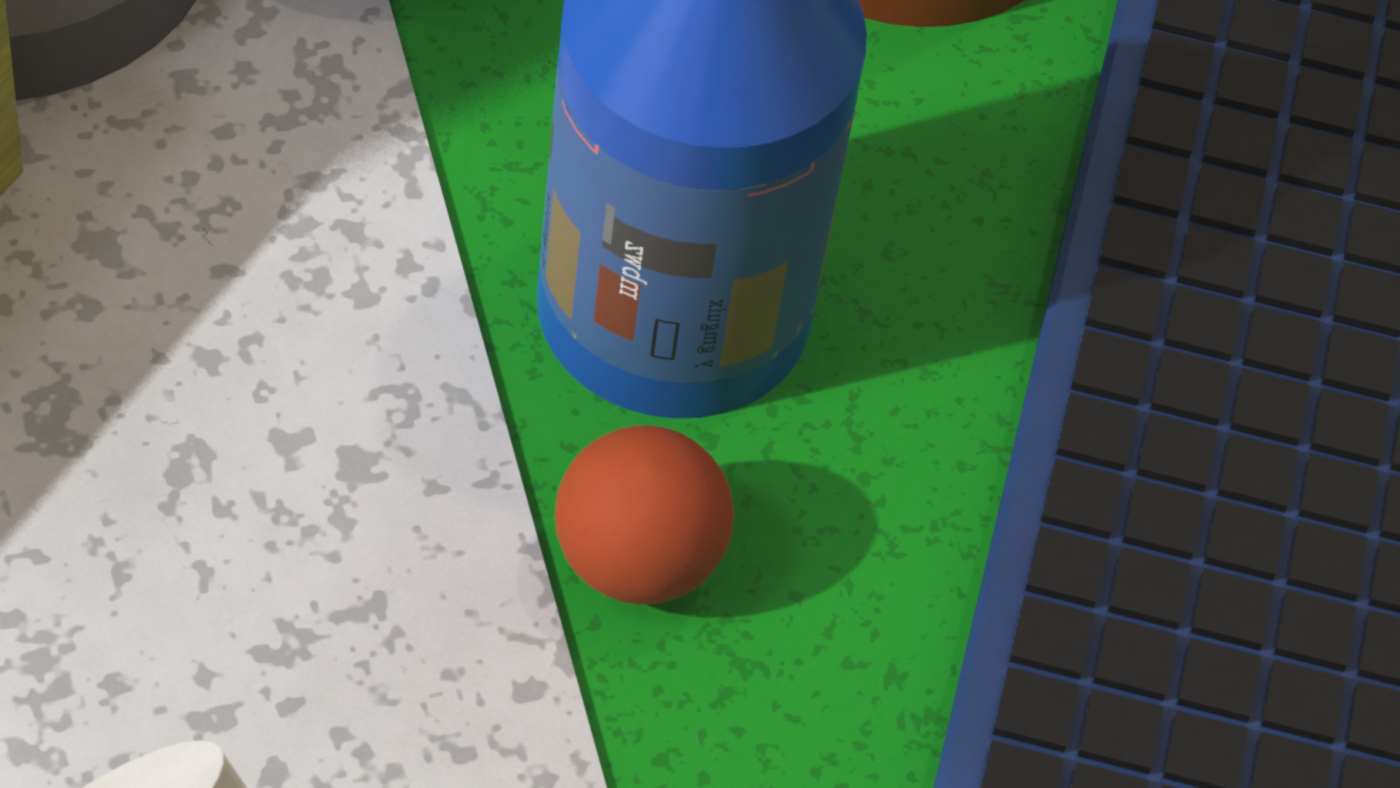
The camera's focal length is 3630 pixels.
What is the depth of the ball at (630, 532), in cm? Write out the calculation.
Real size ≈ 3.9 cm
Edges: (591, 585), (697, 443)
Size in the image = √((697 - 591)² + (585 - 443)²) = 177 px
Depth = focal length × real size / size in the image = 3630 × 3.9 / 177 = 80.0 cm
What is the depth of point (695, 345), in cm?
82.2
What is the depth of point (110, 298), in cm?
84.9
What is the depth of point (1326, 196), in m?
0.880
